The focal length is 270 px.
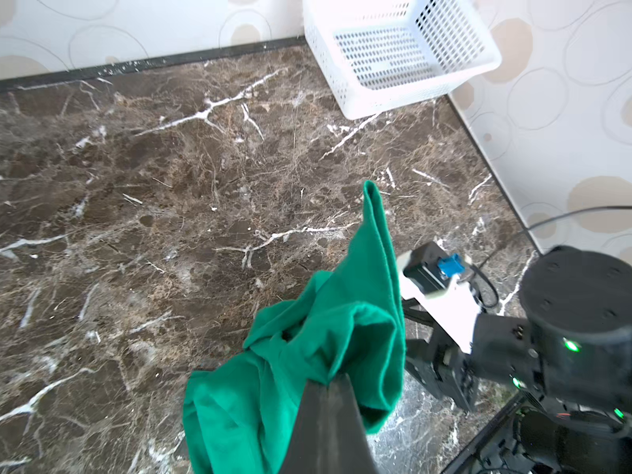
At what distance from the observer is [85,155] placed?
14.62 inches

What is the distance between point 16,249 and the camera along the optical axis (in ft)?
1.07

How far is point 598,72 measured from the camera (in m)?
0.42

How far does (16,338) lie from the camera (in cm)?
30.5

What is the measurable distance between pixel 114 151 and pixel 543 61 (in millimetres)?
736

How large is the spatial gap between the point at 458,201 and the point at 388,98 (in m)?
0.24

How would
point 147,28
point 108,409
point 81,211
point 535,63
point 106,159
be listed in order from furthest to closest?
point 535,63 → point 147,28 → point 106,159 → point 81,211 → point 108,409

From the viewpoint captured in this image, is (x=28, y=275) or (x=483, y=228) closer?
(x=28, y=275)

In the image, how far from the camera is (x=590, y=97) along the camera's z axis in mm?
437

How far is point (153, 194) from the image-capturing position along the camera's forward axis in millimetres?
379

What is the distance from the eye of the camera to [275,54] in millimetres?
495

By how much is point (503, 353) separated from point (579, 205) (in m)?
0.48

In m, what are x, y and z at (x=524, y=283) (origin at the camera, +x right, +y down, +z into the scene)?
(0.144, 0.030, 0.177)

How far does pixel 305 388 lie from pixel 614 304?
183 mm

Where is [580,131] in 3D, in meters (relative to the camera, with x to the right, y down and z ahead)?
(0.482, -0.181, 0.464)

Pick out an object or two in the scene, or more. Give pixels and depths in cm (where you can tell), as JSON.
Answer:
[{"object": "cloth", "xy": [298, 356]}, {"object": "white perforated basket", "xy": [397, 49], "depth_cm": 57.4}]

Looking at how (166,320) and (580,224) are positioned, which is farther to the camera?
(580,224)

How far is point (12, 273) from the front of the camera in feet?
1.04
